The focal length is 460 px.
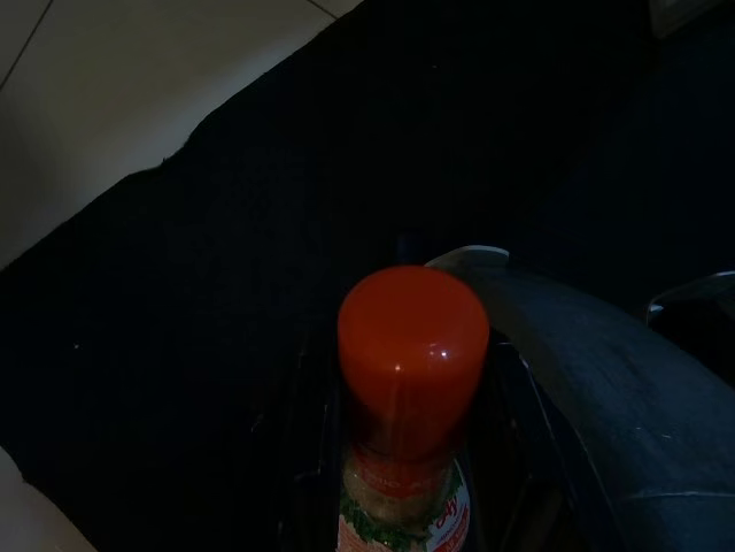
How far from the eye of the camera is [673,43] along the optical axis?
22.03 inches

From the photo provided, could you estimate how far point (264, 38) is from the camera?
19.73 inches

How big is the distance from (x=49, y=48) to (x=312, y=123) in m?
0.292

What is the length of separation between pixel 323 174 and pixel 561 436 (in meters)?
0.481

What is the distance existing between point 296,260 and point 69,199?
0.833 feet

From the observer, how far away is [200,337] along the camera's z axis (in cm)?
53.2

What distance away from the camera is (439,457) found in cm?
8.9

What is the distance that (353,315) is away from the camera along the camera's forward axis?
3.09 inches

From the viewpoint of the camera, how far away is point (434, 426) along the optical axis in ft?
0.261

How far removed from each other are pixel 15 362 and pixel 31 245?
0.436ft

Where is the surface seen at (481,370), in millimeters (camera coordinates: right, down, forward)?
(19, 16, 79)

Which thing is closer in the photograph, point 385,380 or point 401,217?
point 385,380

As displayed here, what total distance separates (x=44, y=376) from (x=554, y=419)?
1.954ft

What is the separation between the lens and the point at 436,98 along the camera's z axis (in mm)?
529

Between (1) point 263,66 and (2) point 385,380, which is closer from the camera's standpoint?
(2) point 385,380

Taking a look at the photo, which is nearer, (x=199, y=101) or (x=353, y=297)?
(x=353, y=297)

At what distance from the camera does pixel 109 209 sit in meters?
0.499

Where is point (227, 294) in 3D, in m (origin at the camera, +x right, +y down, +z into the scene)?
(-0.163, 0.020, 0.528)

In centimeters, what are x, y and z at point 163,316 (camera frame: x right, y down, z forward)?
(-23.5, 4.5, 52.0)

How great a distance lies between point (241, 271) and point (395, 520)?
448 mm

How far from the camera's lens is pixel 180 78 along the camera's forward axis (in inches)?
19.49
